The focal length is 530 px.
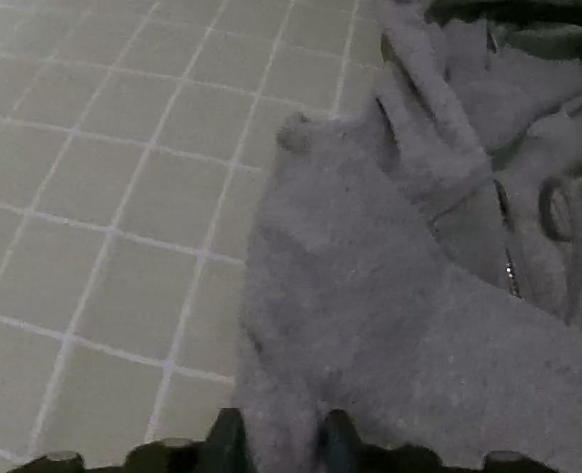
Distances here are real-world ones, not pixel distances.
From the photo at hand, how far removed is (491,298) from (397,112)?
0.268 feet

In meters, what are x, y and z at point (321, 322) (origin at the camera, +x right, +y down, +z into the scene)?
(0.009, 0.026, 0.157)

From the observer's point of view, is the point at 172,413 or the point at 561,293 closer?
the point at 172,413

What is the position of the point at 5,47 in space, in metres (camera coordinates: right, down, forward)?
(-0.159, -0.110, 0.250)

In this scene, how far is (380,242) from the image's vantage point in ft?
0.561

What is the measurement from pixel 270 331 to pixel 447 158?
3.73 inches

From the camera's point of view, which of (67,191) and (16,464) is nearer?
(16,464)

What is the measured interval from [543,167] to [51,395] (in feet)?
0.788

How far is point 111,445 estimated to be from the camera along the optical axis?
0.504 ft

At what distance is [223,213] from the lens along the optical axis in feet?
0.686

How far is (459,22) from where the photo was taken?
0.974 ft

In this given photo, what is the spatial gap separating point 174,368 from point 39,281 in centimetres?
6.3

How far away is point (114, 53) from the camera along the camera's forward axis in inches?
10.06

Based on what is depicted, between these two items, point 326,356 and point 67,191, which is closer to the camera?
point 326,356

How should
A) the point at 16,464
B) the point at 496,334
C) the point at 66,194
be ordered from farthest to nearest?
1. the point at 66,194
2. the point at 496,334
3. the point at 16,464

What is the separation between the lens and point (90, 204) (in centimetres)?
20.2

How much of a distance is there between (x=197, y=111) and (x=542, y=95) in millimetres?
192

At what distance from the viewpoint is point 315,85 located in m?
0.262

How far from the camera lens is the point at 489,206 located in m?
0.187

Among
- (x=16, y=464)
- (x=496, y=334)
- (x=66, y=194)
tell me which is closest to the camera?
(x=16, y=464)

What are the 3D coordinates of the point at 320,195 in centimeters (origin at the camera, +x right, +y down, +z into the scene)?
(1.0, -1.4, 17.8)

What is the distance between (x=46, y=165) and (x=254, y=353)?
13.1 cm

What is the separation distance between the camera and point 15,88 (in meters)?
0.233
